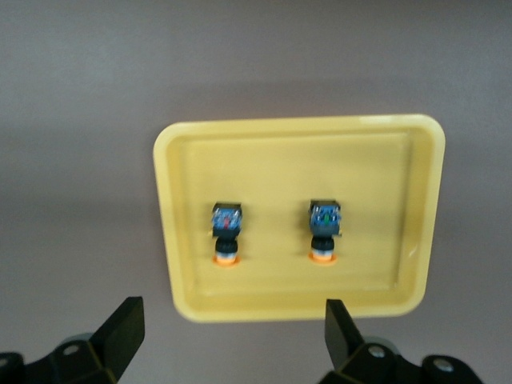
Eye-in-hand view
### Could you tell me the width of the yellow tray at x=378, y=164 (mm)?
331

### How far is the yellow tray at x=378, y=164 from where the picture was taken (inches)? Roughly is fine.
15

